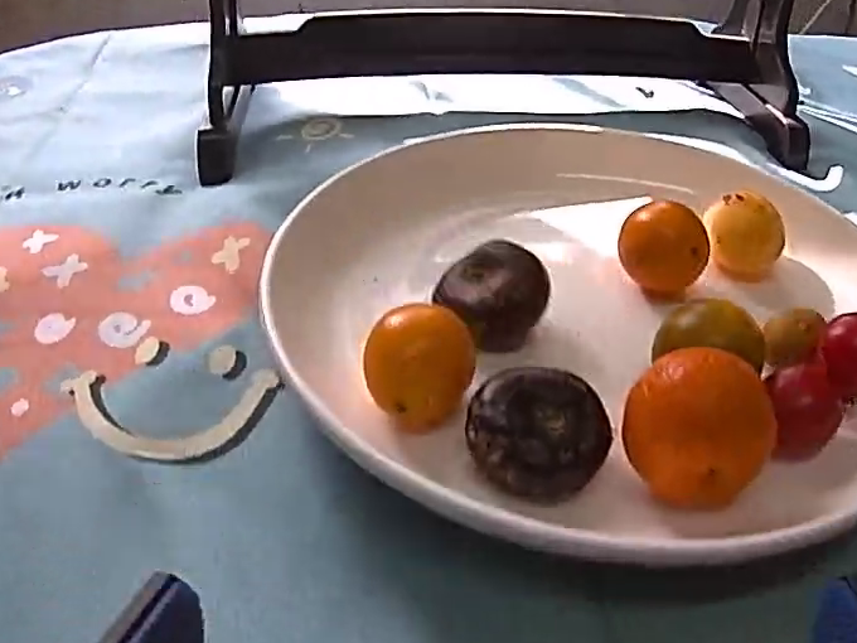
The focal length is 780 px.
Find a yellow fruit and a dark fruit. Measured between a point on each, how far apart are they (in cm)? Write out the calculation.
Yellow fruit: at (745, 228), depth ≈ 31.3 cm
Dark fruit: at (500, 291), depth ≈ 27.1 cm
Gap across the image ≈ 10.7 cm
Depth gap = 31.3 - 27.1 = 4.2 cm
Distance = √(gap across the image² + depth gap²) = √(10.7² + 4.2²) = 11.5 cm
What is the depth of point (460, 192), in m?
0.35
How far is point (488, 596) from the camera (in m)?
0.21
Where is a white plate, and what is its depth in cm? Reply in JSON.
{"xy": [374, 233], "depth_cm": 32.1}
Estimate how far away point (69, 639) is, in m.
0.18
